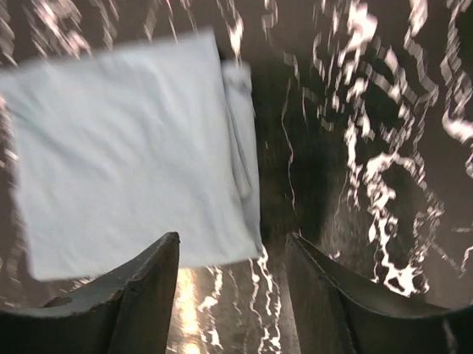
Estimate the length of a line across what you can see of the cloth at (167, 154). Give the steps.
True size ~ 26.3 cm
Edge pixels: (16, 181), (255, 140)
Size in the image = sqrt((255 - 16)**2 + (181 - 140)**2) = 242 px
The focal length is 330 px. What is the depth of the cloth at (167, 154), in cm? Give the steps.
Depth = focal length * true size / size in the image = 330 * 26.3 / 242 = 35.9 cm
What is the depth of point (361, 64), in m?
0.326
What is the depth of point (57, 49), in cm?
38.7
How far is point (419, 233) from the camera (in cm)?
31.7
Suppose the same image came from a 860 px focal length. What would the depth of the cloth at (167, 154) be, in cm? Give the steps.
Depth = focal length * true size / size in the image = 860 * 26.3 / 242 = 93.5 cm
